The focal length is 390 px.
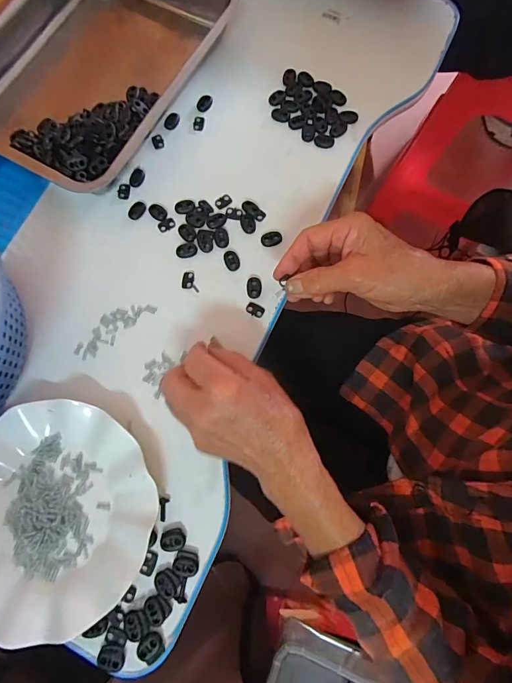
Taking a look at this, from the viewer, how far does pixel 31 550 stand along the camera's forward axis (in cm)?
33.6

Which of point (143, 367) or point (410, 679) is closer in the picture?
point (410, 679)

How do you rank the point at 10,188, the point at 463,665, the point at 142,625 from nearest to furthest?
the point at 463,665 → the point at 142,625 → the point at 10,188

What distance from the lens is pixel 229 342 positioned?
378 millimetres

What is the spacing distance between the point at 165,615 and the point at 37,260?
35.2 centimetres

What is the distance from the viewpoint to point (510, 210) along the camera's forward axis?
767 mm

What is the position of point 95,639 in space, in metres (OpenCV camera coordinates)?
(-0.132, 0.244, 0.328)

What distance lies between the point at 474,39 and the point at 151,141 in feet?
1.755

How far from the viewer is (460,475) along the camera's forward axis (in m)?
0.331

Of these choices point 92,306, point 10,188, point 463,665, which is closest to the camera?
point 463,665

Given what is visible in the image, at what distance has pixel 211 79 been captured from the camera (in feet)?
1.445

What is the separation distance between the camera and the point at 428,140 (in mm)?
853

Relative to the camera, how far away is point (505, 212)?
77.2cm

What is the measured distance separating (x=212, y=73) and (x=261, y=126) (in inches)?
3.51

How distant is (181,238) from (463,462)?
1.097ft

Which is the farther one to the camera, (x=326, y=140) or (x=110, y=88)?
(x=110, y=88)

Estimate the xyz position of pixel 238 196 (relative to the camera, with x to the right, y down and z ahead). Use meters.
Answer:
(-0.020, -0.157, 0.412)

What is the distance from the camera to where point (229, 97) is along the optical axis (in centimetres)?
44.1

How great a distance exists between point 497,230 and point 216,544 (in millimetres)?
799

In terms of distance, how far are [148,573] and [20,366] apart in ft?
0.712

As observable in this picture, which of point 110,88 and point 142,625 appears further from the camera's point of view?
point 110,88

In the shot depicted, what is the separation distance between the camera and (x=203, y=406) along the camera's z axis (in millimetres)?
282

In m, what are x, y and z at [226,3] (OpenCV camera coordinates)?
(-0.035, -0.391, 0.430)
